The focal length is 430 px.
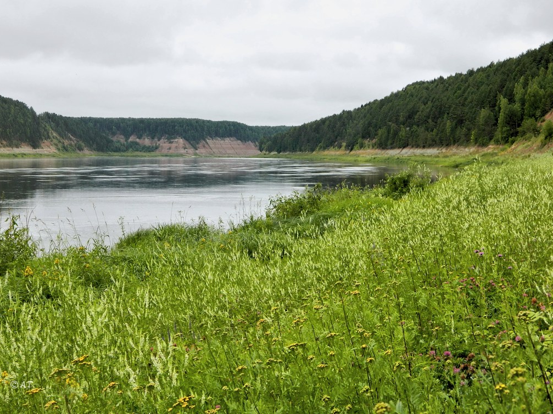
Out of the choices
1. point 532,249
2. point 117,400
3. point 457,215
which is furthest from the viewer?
point 457,215

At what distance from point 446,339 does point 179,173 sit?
67.3 meters

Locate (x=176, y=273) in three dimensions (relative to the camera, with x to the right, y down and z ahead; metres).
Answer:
(-2.26, 1.52, 9.81)

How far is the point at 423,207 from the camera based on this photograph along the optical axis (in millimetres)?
11745

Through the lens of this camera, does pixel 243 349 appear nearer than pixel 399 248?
Yes

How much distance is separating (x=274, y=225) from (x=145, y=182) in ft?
114

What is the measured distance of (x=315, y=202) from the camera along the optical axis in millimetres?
18392

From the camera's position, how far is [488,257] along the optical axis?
5.81 m

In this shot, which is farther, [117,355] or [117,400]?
[117,355]

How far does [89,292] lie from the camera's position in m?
7.36

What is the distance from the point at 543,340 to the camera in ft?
10.7

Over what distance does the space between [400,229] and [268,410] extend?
5921mm

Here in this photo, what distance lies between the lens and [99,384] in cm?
391

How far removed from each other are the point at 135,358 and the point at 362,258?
395cm

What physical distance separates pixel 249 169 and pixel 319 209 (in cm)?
6299

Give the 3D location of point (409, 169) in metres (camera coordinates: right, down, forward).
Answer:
(7.21, -2.05, 23.54)

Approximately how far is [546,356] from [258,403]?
2.00 meters

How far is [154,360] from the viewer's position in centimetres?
336

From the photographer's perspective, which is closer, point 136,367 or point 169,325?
point 136,367

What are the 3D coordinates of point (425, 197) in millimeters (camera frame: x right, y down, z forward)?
(5541, -366, 16097)

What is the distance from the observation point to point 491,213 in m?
8.37

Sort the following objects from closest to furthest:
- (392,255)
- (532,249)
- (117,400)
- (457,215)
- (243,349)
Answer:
(117,400) → (243,349) → (532,249) → (392,255) → (457,215)

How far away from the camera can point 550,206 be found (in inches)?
336
